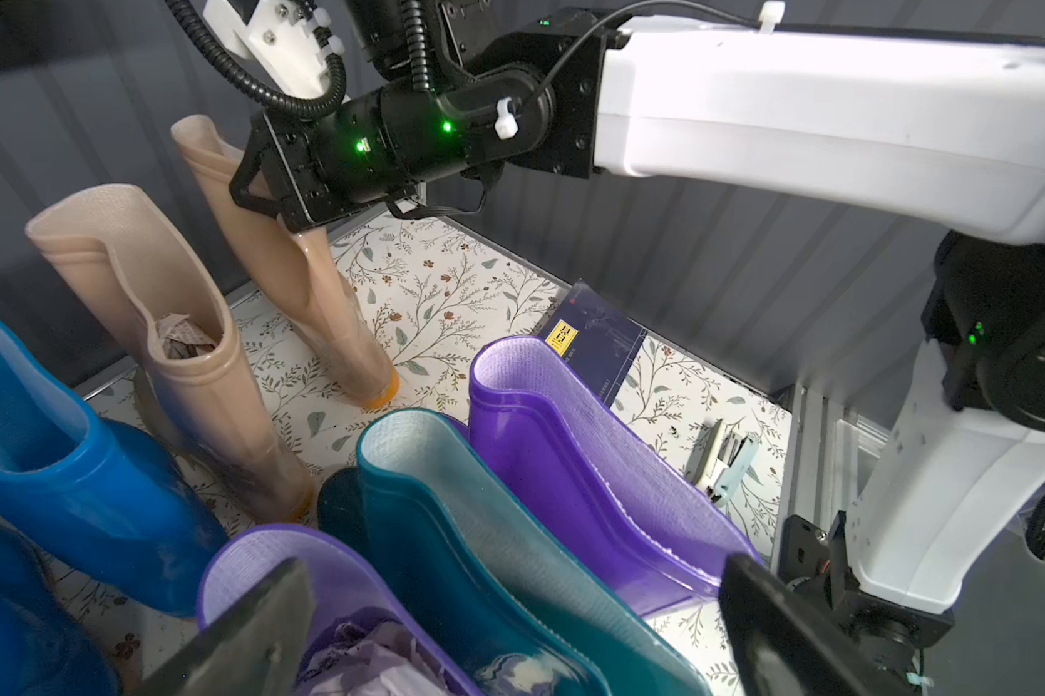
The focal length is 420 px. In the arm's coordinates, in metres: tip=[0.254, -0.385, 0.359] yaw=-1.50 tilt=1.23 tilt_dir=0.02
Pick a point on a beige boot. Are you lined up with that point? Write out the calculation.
Beige boot: at (355, 364)
Spot straight below the gripper: (471, 663)
Offset right in the picture: about -0.125 m
Offset up in the picture: about 0.247 m
Picture right, in the arm's axes = (cos(yaw), sin(yaw)) = (cos(-1.50), sin(-1.50)) = (0.071, -0.997)
Picture up, in the arm's axes = (-sin(yaw), cos(yaw)) = (0.997, 0.071)
Move = offset right * picture right + offset up * picture up = -0.125 * (0.071, -0.997) + 0.247 * (0.997, 0.071) = (0.237, 0.142) m
Target = tip + move = (0.254, -0.385) + (0.237, 0.142) = (0.491, -0.243) m
Length of the move = sqrt(0.237^2 + 0.142^2) = 0.276 m
Lined up (within 0.02 m)? 0.276 >= 0.02, so no
